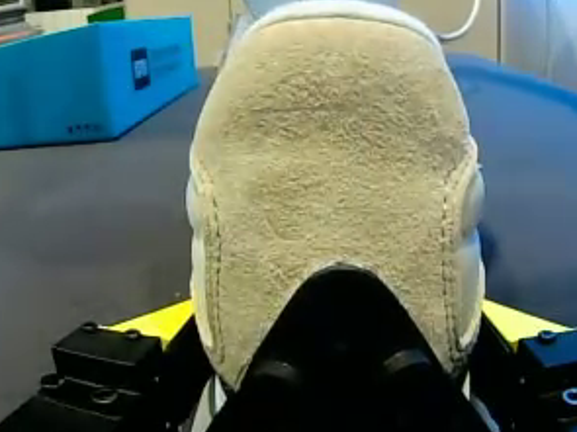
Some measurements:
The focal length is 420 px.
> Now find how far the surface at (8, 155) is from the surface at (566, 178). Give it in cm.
roughly 61.6 centimetres
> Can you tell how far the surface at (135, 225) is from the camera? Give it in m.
roughly 0.267 metres
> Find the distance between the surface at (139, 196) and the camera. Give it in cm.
roughly 31.1 centimetres
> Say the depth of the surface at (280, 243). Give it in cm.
roughly 7.8 centimetres
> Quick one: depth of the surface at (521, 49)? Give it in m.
roughly 1.858 metres
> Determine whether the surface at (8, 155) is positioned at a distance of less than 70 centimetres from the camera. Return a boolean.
true
